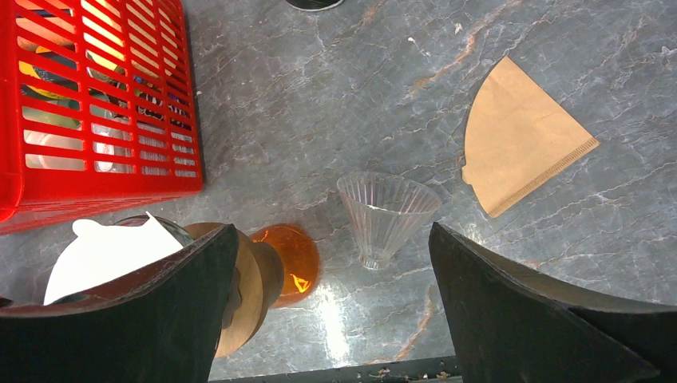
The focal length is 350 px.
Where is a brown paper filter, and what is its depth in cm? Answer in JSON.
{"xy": [528, 140], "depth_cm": 32.4}
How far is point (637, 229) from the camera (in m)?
0.298
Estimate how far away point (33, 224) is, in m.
0.442
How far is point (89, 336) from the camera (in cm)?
6.1
